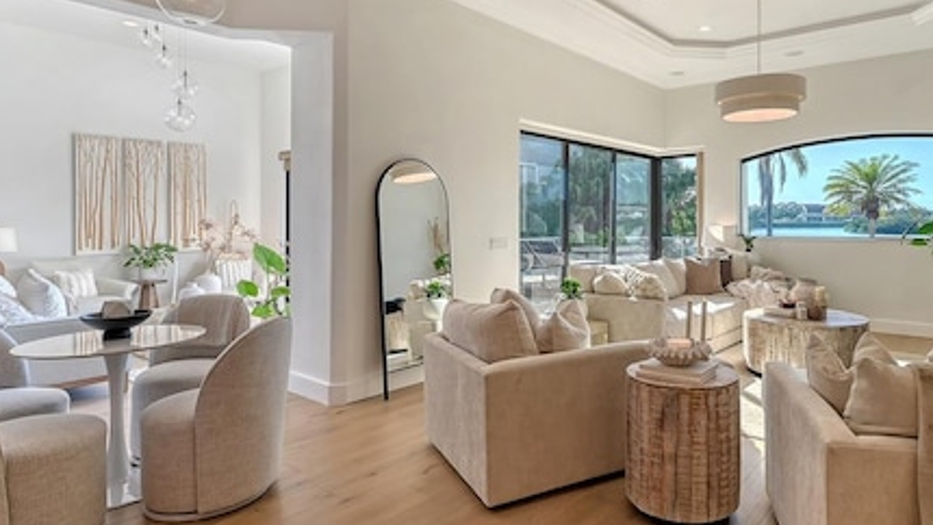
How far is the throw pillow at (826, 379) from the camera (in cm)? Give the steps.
Edge pixels: (813, 334), (840, 415)
Physical span: about 32.7 cm
Span in pixels = sqrt((840 - 813)^2 + (415 - 334)^2) = 85 px
Focal length: about 590 px
Distance from the camera = focal length * physical span / span in pixels = 590 * 32.7 / 85 = 227.0 cm
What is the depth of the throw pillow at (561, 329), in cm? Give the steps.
Edge pixels: (565, 299), (565, 351)
Physical span: about 27.1 cm
Span in pixels = 351 - 299 = 52 px
Distance from the camera = focal length * physical span / span in pixels = 590 * 27.1 / 52 = 307.5 cm
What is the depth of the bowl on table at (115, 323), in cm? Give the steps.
Edge pixels: (79, 319), (151, 314)
Physical span: about 35.6 cm
Span in pixels = sqrt((151 - 79)^2 + (319 - 314)^2) = 72 px
Distance from the camera = focal length * physical span / span in pixels = 590 * 35.6 / 72 = 291.7 cm
